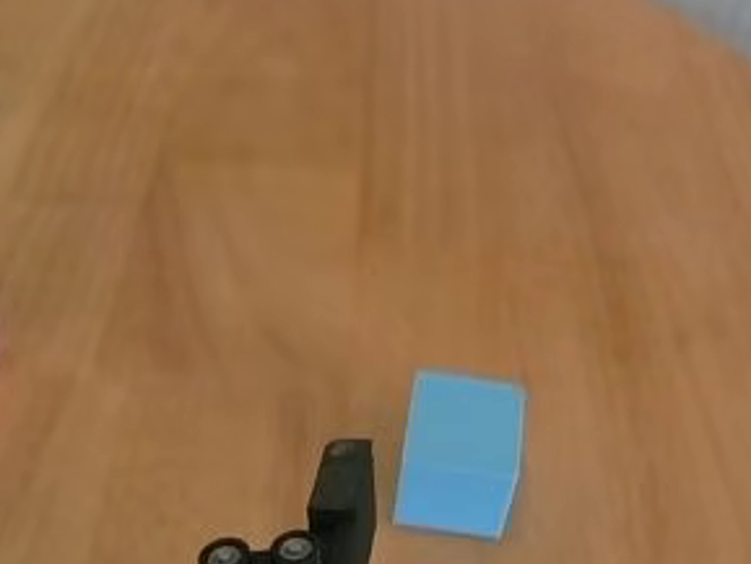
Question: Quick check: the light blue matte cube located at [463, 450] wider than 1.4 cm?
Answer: Yes

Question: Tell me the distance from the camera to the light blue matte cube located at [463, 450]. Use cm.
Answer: Around 26.3 cm.

